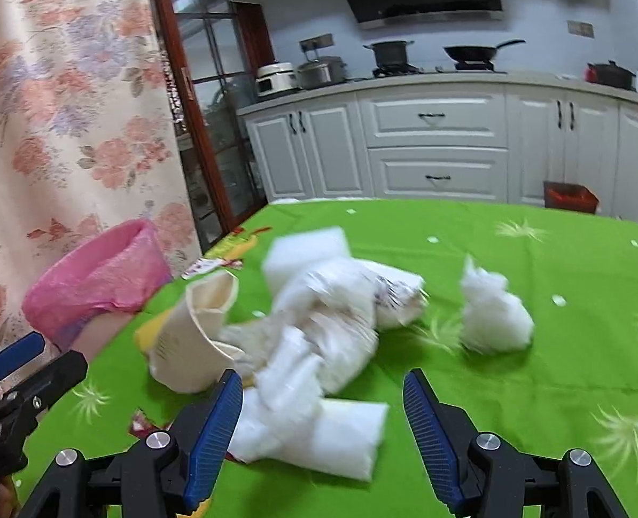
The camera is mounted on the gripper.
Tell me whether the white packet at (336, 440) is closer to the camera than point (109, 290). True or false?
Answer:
True.
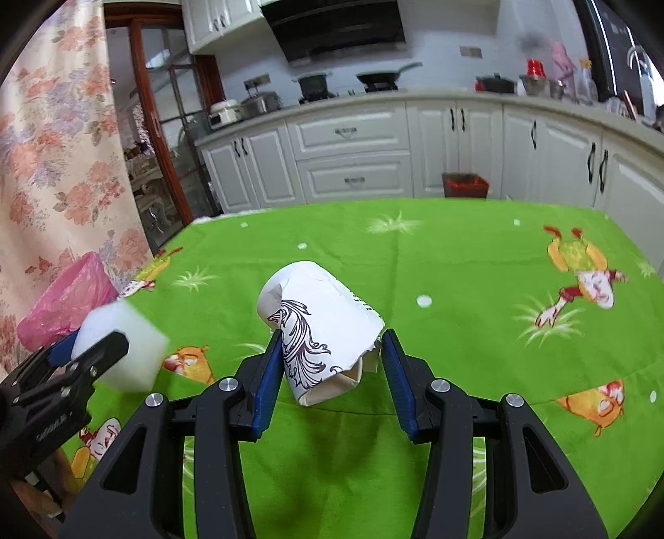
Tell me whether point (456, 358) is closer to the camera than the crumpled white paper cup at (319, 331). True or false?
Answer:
False.
